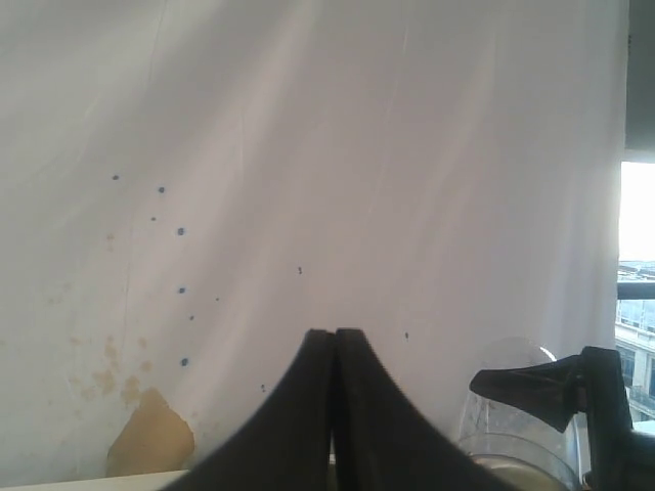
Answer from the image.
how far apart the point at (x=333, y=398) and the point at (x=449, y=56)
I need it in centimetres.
They're about 79.0 cm apart.
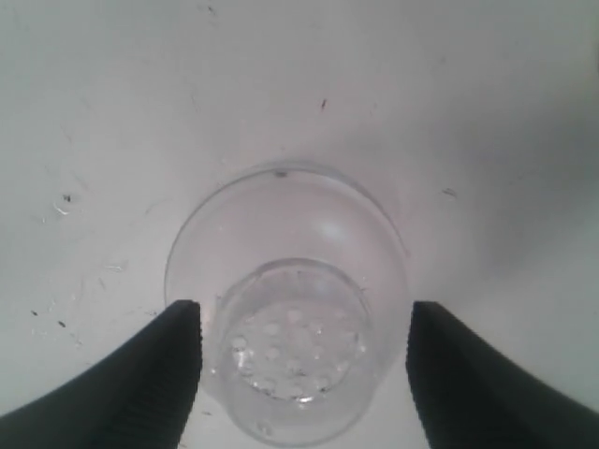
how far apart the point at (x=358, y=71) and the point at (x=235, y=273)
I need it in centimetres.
They're about 9.0 cm apart.
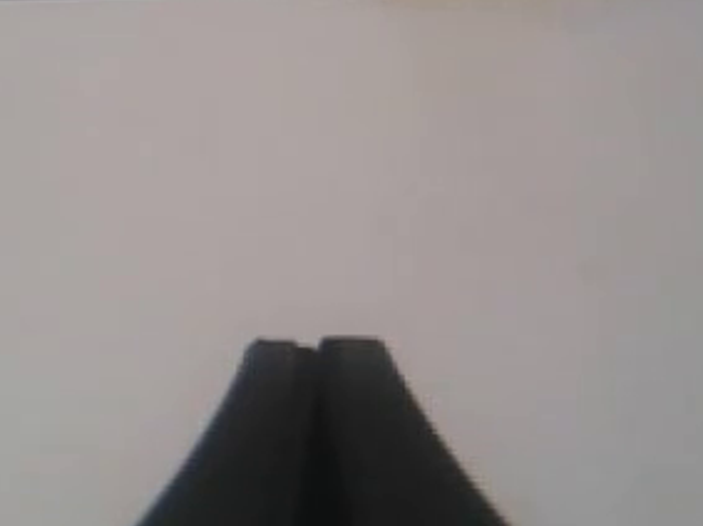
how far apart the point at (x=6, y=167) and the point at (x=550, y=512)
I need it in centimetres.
They're about 32.2 cm apart.
